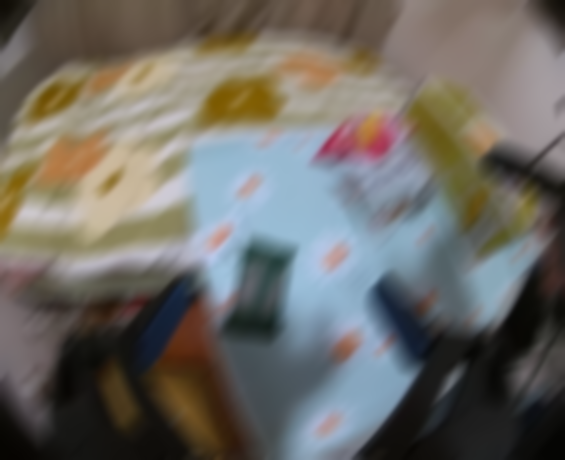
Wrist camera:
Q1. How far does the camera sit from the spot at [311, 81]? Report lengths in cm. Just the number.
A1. 73.0

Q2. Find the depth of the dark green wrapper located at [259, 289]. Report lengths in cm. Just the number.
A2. 20.9

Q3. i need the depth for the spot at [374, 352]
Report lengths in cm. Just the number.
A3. 19.7

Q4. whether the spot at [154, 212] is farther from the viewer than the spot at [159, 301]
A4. yes

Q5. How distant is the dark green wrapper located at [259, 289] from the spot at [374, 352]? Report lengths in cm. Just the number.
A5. 15.1

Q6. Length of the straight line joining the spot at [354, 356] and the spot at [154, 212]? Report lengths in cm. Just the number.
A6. 43.0

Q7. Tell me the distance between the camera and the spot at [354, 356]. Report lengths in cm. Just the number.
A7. 19.3

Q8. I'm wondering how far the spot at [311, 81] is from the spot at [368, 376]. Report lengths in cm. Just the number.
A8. 89.9

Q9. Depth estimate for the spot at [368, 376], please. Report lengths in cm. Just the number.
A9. 18.2

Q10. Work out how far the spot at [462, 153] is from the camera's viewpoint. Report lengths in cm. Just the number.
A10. 23.5

